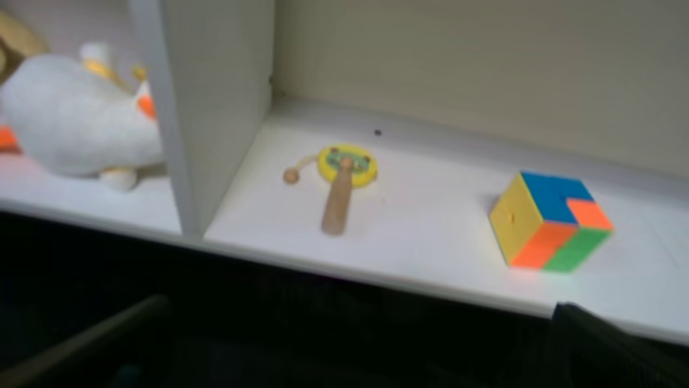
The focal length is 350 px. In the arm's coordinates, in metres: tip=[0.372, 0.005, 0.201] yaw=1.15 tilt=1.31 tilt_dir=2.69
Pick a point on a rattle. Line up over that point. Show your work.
Rattle: pixel (342, 186)
Where the gripper would land: below the image
Gap right in the image ≈ 0.008 m
Gap up in the image ≈ 0.155 m
Image right, in the arm's axes = (cos(yaw), sin(yaw)) = (cos(1.15), sin(1.15)) = (0.408, 0.913)
Image up, in the arm's axes = (-sin(yaw), cos(yaw)) = (-0.913, 0.408)
Move = gap right × image right + gap up × image up = 0.008 × (0.408, 0.913) + 0.155 × (-0.913, 0.408) = (-0.138, 0.071) m
Target = tip + move = (0.372, 0.005) + (-0.138, 0.071) = (0.234, 0.076) m
Length of the move = √((-0.138)² + 0.071²) = 0.155 m
Lined up to begin with (within 0.02 m)? 0.155 ≥ 0.02, so no
